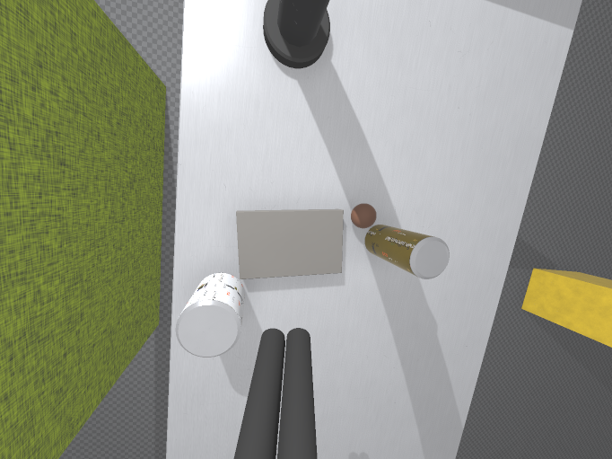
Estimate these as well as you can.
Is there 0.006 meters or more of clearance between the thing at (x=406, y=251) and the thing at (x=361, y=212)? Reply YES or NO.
YES

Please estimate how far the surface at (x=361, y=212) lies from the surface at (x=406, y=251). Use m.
0.098

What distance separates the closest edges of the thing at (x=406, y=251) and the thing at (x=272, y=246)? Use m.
0.046

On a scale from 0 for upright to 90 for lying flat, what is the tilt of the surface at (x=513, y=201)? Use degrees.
90

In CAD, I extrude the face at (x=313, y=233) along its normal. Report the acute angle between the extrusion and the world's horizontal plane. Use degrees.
90

